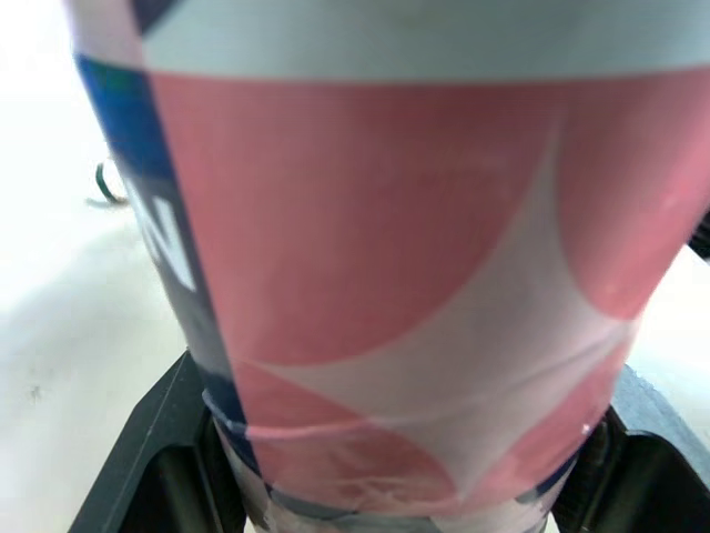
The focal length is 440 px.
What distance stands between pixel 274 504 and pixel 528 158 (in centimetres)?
5.6

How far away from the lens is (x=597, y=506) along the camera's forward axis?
0.064m

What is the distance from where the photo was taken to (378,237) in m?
0.043

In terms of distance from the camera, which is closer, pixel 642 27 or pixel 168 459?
pixel 642 27

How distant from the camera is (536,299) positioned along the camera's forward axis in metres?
0.048

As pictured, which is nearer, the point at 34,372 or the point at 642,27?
the point at 642,27

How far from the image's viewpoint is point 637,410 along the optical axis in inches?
2.44

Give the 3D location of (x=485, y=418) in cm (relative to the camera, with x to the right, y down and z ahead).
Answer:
(1.6, 1.9, 5.5)

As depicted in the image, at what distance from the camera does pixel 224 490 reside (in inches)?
2.61

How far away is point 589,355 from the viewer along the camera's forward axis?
57 millimetres

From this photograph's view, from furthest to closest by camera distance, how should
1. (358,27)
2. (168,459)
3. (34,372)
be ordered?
(34,372)
(168,459)
(358,27)

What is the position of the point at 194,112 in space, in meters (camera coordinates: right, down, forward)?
(-0.015, -0.014, 0.041)

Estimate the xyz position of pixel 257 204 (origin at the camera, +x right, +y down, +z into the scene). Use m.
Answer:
(-0.010, -0.006, 0.043)

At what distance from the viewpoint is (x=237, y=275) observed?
4.8 cm

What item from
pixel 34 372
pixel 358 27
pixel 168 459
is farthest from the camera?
pixel 34 372

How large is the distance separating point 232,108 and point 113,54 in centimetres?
1.4

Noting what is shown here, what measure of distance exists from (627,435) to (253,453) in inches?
2.01

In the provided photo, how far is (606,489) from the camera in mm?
63

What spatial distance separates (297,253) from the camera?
45 mm

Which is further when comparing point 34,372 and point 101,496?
point 34,372

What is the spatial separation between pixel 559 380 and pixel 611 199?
0.024 meters
